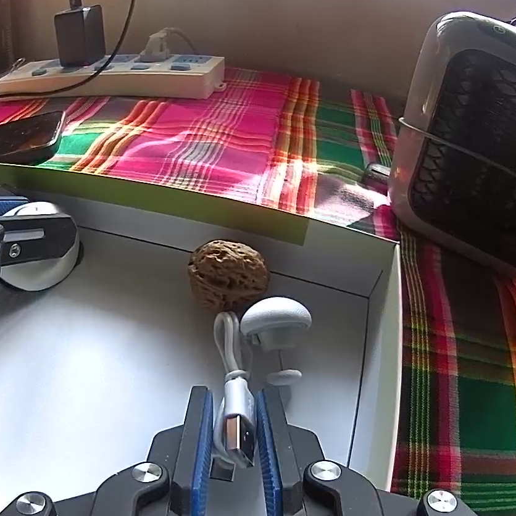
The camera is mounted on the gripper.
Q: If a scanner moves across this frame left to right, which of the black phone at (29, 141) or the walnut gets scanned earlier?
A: The black phone
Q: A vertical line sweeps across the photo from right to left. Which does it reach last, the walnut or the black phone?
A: The black phone
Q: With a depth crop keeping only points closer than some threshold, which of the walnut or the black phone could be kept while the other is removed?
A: The walnut
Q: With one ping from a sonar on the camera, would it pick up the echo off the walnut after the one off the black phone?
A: No
